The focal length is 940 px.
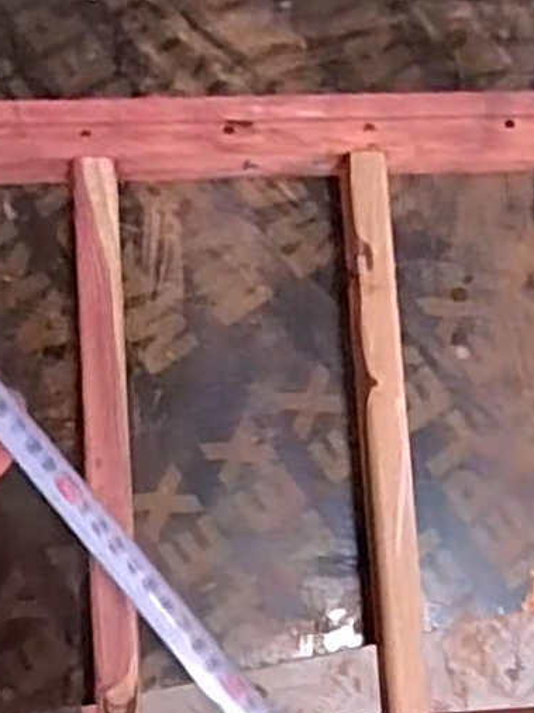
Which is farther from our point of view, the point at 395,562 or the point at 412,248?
the point at 412,248

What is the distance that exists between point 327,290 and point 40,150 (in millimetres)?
159

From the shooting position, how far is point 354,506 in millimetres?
476

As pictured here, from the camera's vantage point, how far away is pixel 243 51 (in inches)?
20.69

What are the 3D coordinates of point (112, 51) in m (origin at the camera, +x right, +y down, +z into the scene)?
(-0.082, -0.159, 0.517)

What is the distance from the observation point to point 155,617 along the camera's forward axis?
355 millimetres

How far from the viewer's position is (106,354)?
17.84 inches

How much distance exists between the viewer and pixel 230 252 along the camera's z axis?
50.2 cm

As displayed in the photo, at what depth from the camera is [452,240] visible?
514 millimetres

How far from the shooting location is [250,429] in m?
0.483

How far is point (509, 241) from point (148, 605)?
28.3 cm

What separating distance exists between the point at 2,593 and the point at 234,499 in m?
0.124

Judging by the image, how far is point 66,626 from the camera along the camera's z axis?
0.450 metres

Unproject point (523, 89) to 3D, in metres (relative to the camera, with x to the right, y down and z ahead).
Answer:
(0.133, -0.137, 0.513)

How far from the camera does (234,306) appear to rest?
1.625ft

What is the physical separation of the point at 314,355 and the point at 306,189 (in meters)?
0.090

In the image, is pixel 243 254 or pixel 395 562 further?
pixel 243 254

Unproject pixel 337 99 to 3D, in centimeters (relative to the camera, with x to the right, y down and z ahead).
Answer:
(3.5, -12.7, 49.0)

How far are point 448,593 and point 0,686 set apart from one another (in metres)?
0.228

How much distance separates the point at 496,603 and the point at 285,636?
0.110 meters

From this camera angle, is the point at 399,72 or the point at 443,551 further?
the point at 399,72
